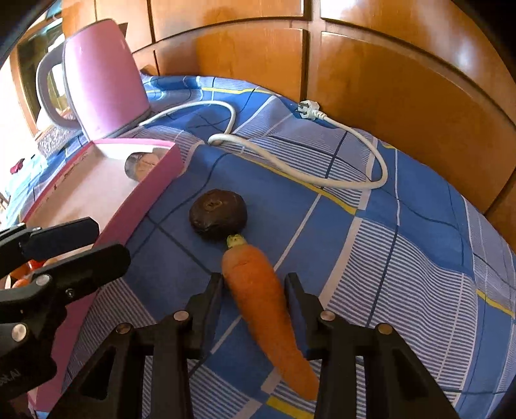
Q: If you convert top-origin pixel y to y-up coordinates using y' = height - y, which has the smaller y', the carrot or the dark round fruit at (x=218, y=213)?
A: the carrot
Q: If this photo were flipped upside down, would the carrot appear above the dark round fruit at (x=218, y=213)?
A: yes
